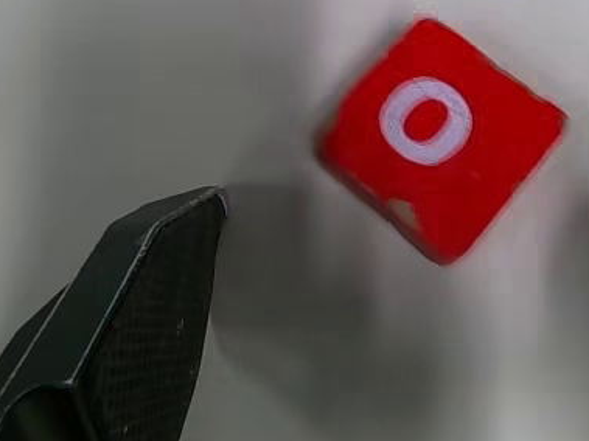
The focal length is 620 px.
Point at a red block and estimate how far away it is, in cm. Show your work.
Position in the image: (437, 137)
Edge pixels: (363, 76), (510, 196)
Span in the image = √((510 - 363)² + (196 - 76)²) = 190 px
Actual span ≈ 3.1 cm
Depth = focal length × actual span / span in the image = 620 × 3.1 / 190 = 10.1 cm
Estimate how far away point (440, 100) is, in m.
0.10
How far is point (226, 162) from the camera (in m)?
0.11
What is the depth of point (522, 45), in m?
0.11
